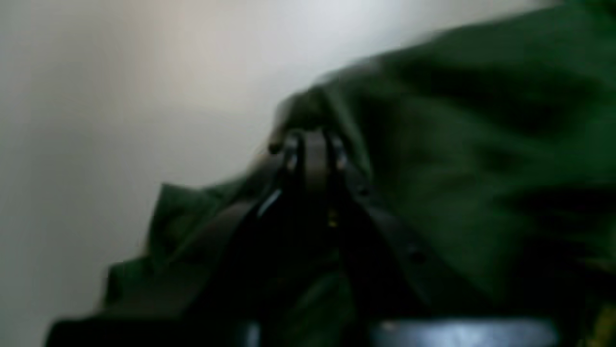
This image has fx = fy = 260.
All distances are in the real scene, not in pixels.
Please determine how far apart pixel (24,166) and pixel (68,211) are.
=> I'd say 2.6 centimeters.
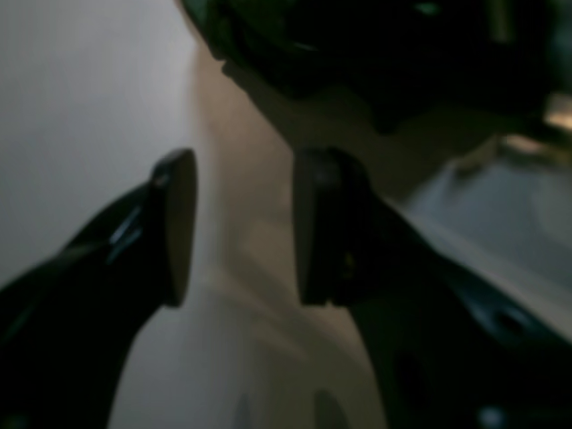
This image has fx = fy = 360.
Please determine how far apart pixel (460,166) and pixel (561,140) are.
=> I'd say 6.4 centimeters.
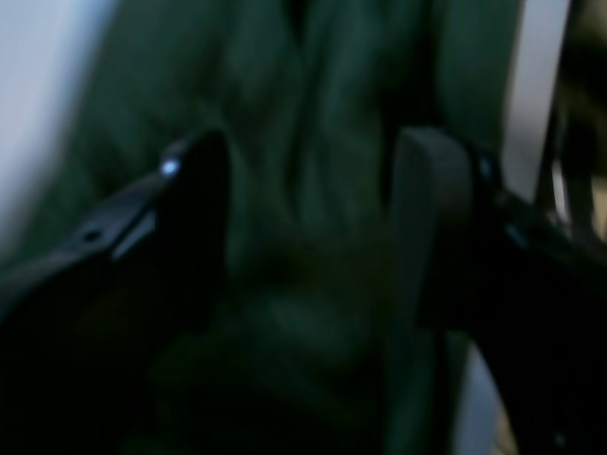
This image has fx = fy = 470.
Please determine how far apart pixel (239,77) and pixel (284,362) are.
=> I'd say 13.6 centimeters.
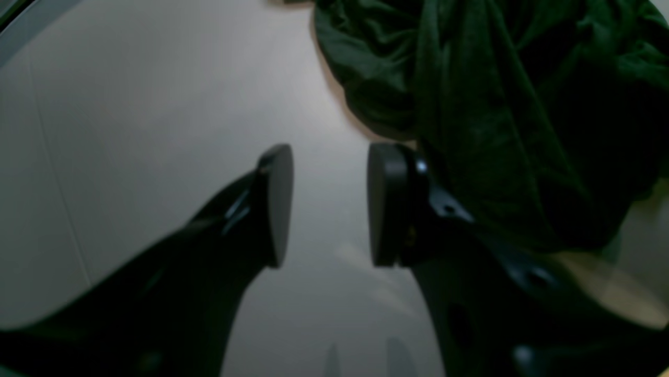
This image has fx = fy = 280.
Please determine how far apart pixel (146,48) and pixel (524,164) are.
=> I'd say 35.3 centimeters.
